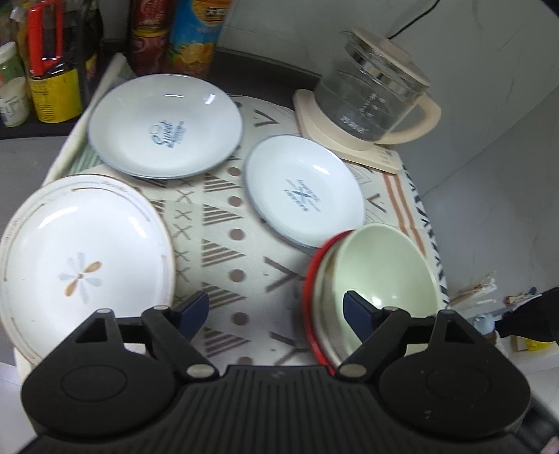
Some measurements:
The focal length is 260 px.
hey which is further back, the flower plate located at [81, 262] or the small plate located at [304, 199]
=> The small plate.
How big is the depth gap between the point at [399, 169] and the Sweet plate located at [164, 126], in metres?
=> 0.141 m.
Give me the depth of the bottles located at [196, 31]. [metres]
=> 0.263 m.
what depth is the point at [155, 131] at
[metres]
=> 0.293 m.
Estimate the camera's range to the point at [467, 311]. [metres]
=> 0.614 m.
